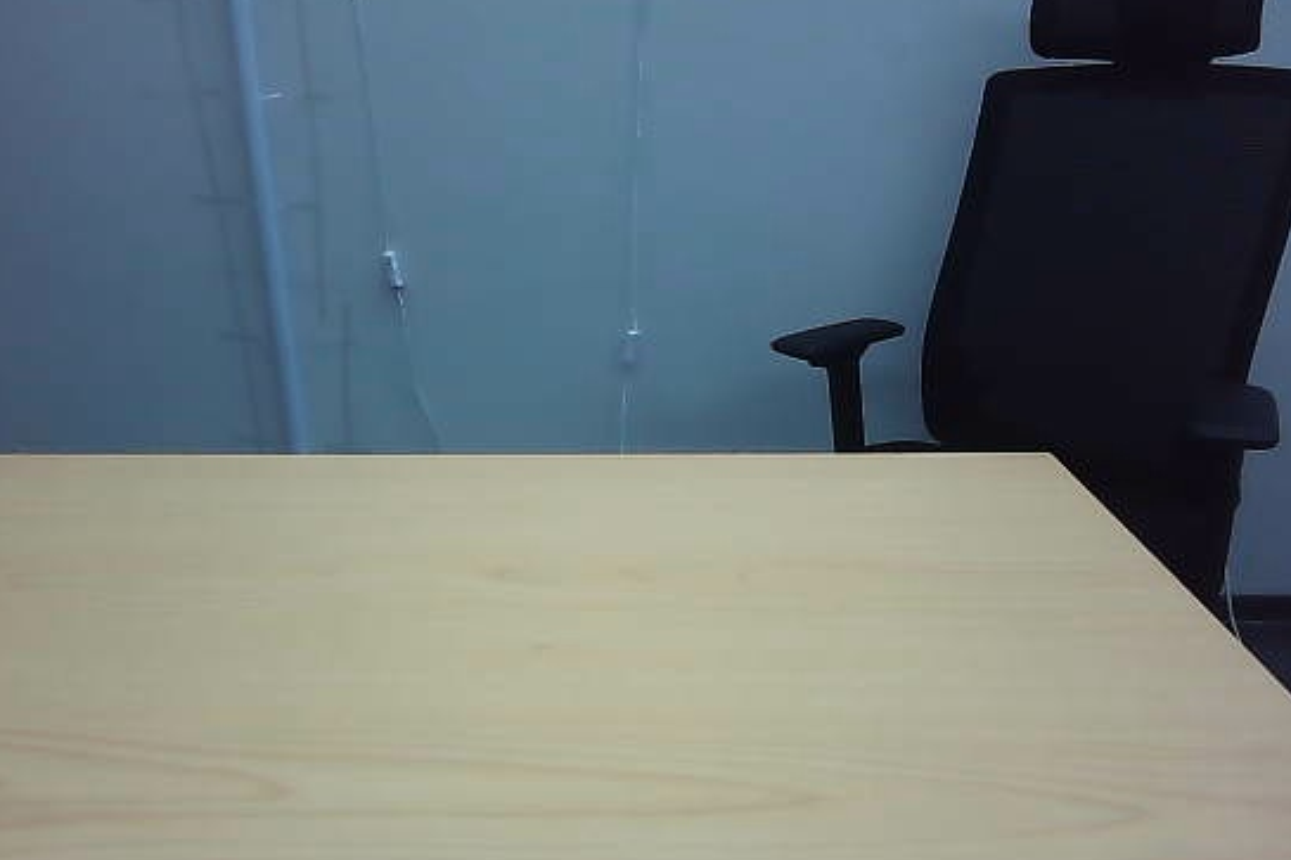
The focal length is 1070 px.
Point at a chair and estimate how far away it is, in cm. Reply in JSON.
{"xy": [1114, 249], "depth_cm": 143.9}
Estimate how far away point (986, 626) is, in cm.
50.0
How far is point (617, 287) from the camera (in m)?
1.800
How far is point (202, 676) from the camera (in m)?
0.475
